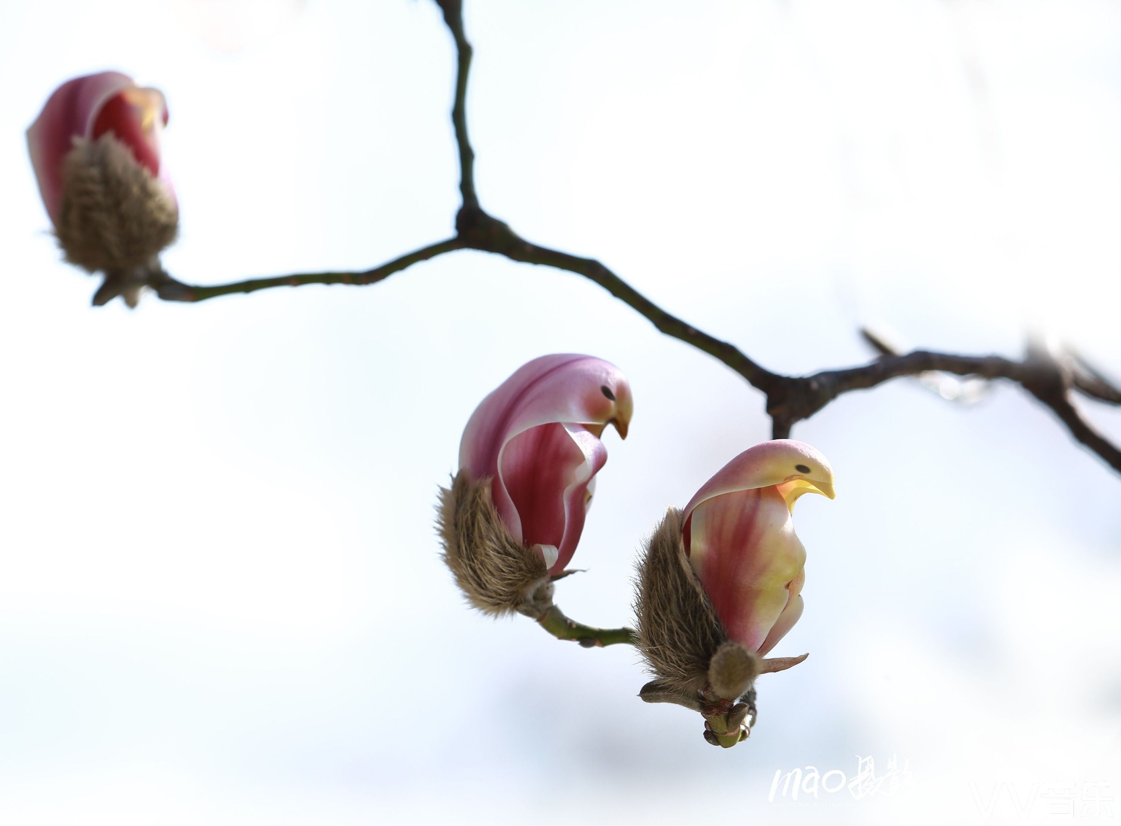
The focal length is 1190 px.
The blurred pink flower bud near (105, 173) lies at a distance from the pink magnolia bud near (547, 448) of about 102 millimetres.
The actual length of the fuzzy brown bud sheath near (693, 642) is close to 39 millimetres.
In real life, the magnolia flower bud near (726, 585) is about 49 millimetres long.
In reality, the magnolia flower bud near (726, 585) is 29 millimetres wide.
The true width of the blurred pink flower bud near (105, 173) is 24 millimetres.
The physical width of the pink magnolia bud near (547, 448) comes out to 26 millimetres.
The green stem is approximately 4 millimetres in width.
From the lens, the magnolia flower bud near (726, 585) is about 208 millimetres away.
